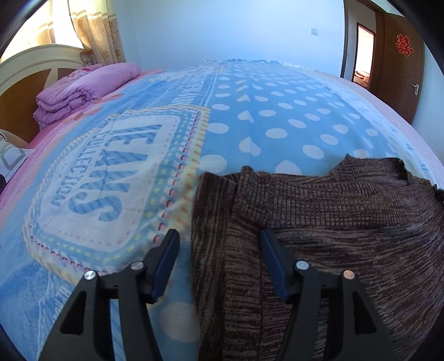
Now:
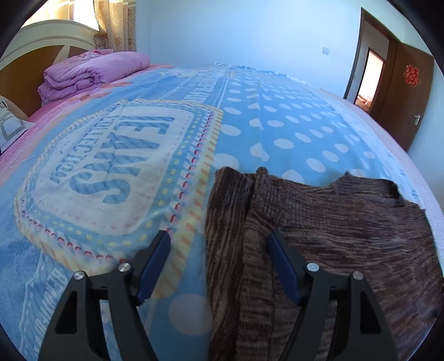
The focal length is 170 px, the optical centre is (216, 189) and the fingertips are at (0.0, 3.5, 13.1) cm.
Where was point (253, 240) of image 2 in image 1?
[235, 247]
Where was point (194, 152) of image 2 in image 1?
[180, 158]
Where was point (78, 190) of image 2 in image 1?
[76, 211]
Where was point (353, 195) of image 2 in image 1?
[356, 179]
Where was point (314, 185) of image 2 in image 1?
[312, 174]
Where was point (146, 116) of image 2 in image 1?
[134, 128]
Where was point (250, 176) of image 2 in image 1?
[233, 178]
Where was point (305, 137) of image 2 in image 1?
[300, 123]
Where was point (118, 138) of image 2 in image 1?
[109, 155]
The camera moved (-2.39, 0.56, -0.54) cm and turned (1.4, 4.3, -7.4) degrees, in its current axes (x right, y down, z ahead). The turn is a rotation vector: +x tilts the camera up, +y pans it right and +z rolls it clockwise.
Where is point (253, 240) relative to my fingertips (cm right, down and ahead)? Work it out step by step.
In image 1: (235, 247)
Lens distortion: small
Corrected for the turn = (235, 247) rotated by (-1.4, -4.3, 7.4) degrees = (214, 253)
Disparity in x = 214 - 253 = -39 px
Pixels from centre = 214 - 216 = -2 px
Depth = (focal length · move right - pixels from centre · move ahead) / disparity = (170 · (-2.39) - (-2) · (-0.54)) / (-39) = (-406.3 - 1.08) / (-39) = -407.38 / (-39) = 10.4 cm
Right of the camera ≈ 2.4 cm
Down from the camera ≈ 3.3 cm
Offset = (right, down, depth) - fingertips = (2.4, 3.3, 10.4) - (0.0, 3.5, 13.1) = (2.4, -0.2, -2.7) cm
Between the fingers? maybe
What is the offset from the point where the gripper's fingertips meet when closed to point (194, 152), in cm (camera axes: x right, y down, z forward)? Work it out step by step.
In image 1: (180, 158)
Lens distortion: small
Corrected for the turn = (180, 158) rotated by (-1.4, -4.3, 7.4) degrees = (171, 156)
Disparity in x = 171 - 194 = -23 px
Pixels from centre = 171 - 216 = -45 px
Depth = (focal length · move right - pixels from centre · move ahead) / disparity = (170 · (-2.39) - (-45) · (-0.54)) / (-23) = (-406.3 - 24.3) / (-23) = -430.6 / (-23) = 18.7 cm
Right of the camera = (x - centre x) · depth / focal length = (194 - 216) · 18.7 / 170 = -2.4 cm
Down from the camera = (y - centre y) · depth / focal length = (152 - 189) · 18.7 / 170 = -4.1 cm
Offset = (right, down, depth) - fingertips = (-2.4, -4.1, 18.7) - (0.0, 3.5, 13.1) = (-2.4, -7.6, 5.6) cm
Between the fingers? no
